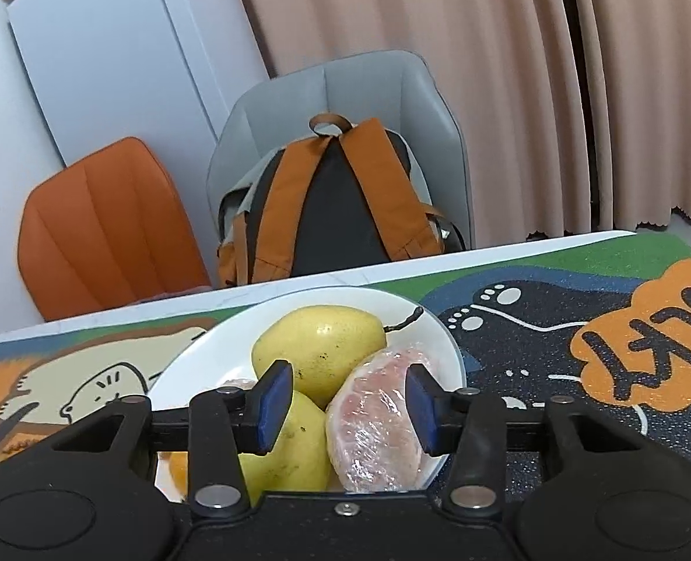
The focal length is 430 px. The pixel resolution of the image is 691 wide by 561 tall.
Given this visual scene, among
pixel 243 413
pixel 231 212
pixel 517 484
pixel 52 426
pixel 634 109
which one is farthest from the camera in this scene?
pixel 634 109

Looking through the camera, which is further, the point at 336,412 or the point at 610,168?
the point at 610,168

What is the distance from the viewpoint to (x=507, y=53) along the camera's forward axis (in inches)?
45.44

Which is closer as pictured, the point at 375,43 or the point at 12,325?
the point at 12,325

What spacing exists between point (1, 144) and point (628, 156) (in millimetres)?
1907

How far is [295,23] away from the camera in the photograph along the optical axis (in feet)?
3.877

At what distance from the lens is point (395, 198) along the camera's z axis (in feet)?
1.923

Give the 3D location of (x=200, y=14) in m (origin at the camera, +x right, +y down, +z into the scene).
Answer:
(-0.339, -0.617, 0.838)

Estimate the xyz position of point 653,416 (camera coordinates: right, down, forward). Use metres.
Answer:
(0.168, 0.076, 0.186)

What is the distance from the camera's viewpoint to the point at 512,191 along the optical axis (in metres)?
1.386

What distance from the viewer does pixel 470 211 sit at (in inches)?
24.69

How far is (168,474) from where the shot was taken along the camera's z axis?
0.685 feet

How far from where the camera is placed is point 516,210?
1424 mm

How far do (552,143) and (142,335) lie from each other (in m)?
1.321

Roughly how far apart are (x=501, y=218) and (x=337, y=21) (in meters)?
0.856

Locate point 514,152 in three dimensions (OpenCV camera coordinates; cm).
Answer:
(55.5, -41.9, 131.6)

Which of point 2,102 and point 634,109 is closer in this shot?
point 2,102

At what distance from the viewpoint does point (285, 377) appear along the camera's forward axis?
126 millimetres

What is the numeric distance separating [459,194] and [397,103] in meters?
0.179

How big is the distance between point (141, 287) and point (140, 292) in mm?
14

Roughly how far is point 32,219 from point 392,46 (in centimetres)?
113.9

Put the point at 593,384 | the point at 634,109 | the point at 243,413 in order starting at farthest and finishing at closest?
the point at 634,109 > the point at 593,384 > the point at 243,413

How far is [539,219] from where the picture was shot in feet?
4.809
